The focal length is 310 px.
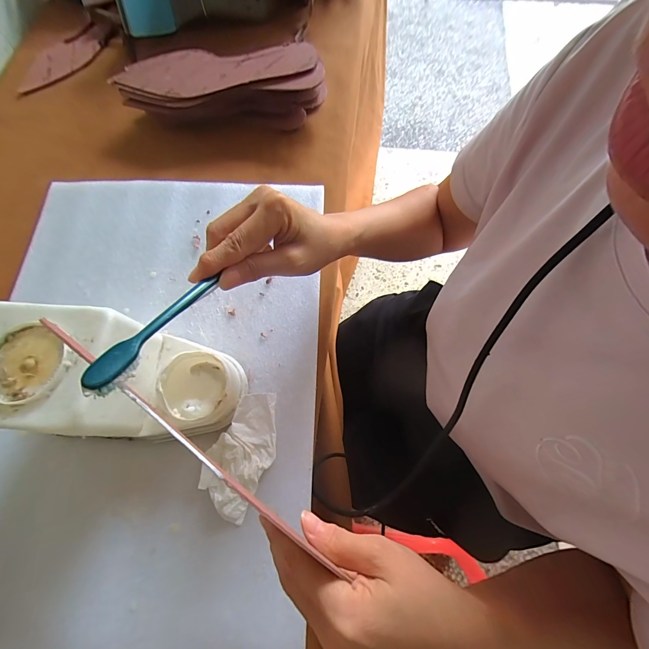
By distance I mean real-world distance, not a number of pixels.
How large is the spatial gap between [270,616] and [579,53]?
0.46 metres

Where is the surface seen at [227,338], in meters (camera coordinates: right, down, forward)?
(-0.109, 0.016, 0.354)

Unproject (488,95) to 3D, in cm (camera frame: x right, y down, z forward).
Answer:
(68.6, -96.0, 132.1)

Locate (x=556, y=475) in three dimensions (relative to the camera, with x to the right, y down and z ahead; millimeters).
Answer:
(136, 88, 184)

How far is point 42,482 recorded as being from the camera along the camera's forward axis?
294mm

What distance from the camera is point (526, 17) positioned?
4.538ft

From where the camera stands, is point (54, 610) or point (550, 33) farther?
point (550, 33)

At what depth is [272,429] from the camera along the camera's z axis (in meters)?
0.32

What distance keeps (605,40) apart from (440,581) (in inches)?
12.56

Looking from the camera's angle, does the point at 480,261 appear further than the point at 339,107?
No

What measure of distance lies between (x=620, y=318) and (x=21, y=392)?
0.37 meters

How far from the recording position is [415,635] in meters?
0.16

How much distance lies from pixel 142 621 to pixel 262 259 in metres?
0.31

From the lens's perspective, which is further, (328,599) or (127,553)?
(127,553)

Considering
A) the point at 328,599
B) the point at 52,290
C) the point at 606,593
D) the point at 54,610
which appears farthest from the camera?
the point at 52,290

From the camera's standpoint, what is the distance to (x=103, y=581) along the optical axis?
0.879 feet

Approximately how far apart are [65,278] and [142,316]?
102 millimetres

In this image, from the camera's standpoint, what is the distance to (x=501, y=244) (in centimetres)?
22.6

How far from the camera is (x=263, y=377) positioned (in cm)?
33.9

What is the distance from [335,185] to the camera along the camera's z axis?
1.442 ft

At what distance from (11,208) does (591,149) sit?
617 millimetres

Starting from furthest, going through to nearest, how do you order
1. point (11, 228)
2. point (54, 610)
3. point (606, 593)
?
1. point (11, 228)
2. point (54, 610)
3. point (606, 593)

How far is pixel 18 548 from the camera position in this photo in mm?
275
